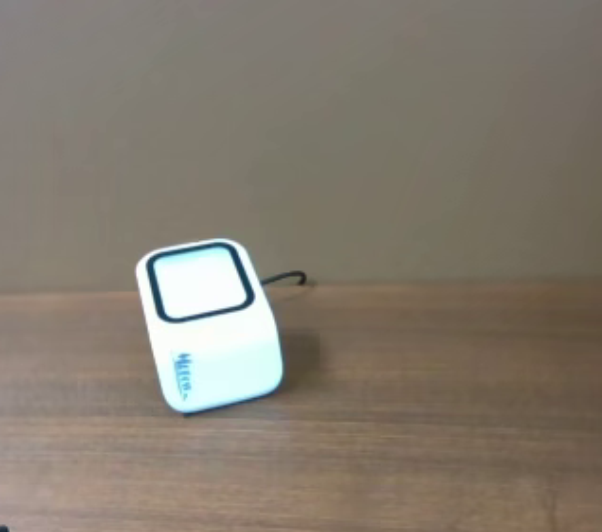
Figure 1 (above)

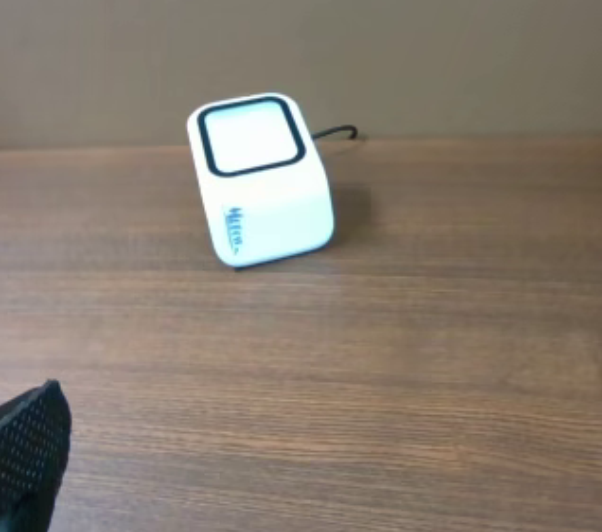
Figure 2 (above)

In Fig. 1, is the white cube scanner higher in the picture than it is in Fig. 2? No
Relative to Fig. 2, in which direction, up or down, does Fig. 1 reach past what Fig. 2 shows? Up
